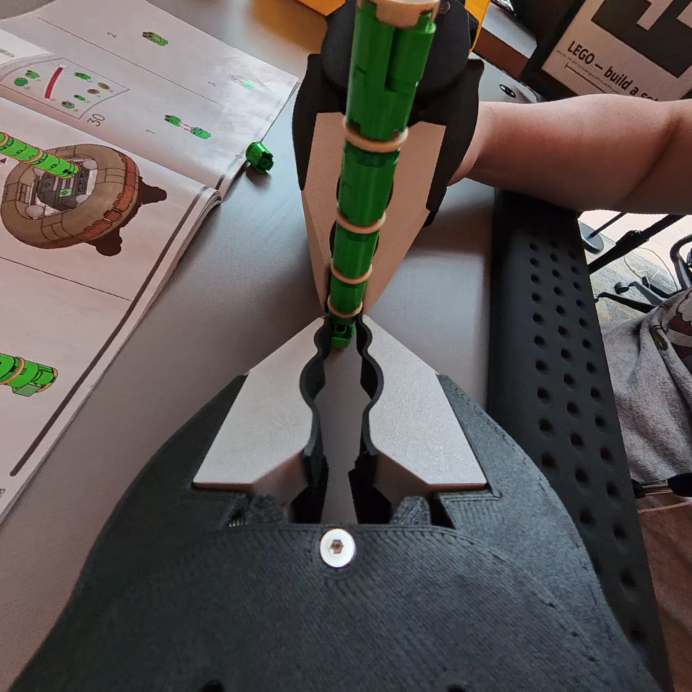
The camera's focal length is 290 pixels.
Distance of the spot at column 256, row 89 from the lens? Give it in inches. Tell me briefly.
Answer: I'd estimate 10.2 inches.
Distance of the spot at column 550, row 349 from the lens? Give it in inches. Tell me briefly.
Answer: I'd estimate 8.2 inches.
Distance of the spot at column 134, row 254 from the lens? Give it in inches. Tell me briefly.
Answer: I'd estimate 6.0 inches.
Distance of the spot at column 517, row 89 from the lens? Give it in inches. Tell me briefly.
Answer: I'd estimate 20.2 inches.
